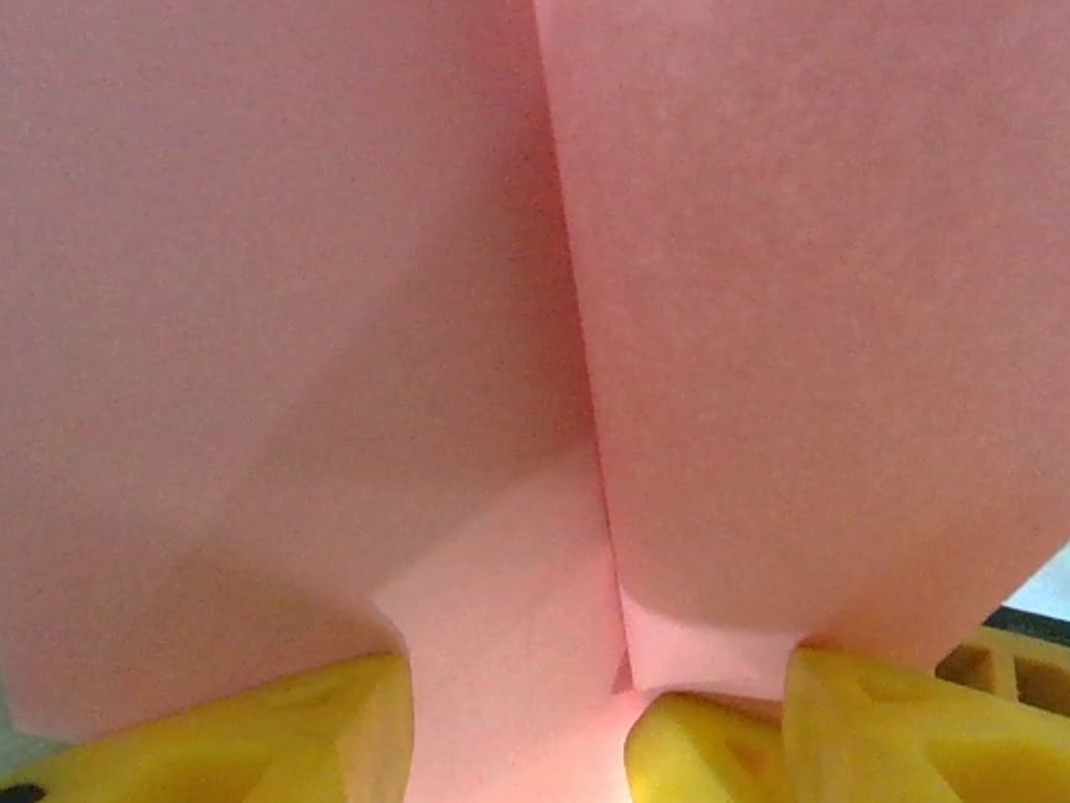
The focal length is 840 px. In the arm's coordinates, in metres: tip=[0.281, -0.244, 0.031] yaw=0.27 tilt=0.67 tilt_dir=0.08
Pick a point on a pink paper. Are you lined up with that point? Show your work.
Pink paper: at (876, 374)
Where the gripper would land if lowered straight down: (593, 693)
Offset right in the image ≈ 0.025 m
Offset up in the image ≈ 0.037 m
Image right, in the arm's axes = (cos(yaw), sin(yaw)) = (cos(0.27), sin(0.27)) = (0.964, 0.267)
Image up, in the arm's axes = (-sin(yaw), cos(yaw)) = (-0.267, 0.964)
Move = offset right × image right + offset up × image up = 0.025 × (0.964, 0.267) + 0.037 × (-0.267, 0.964) = (0.014, 0.042) m
Target = tip + move = (0.281, -0.244) + (0.014, 0.042) = (0.295, -0.202) m
Distance to move = √(0.014² + 0.042²) = 0.044 m
Lined up (within 0.02 m)? 0.044 ≥ 0.02, so no
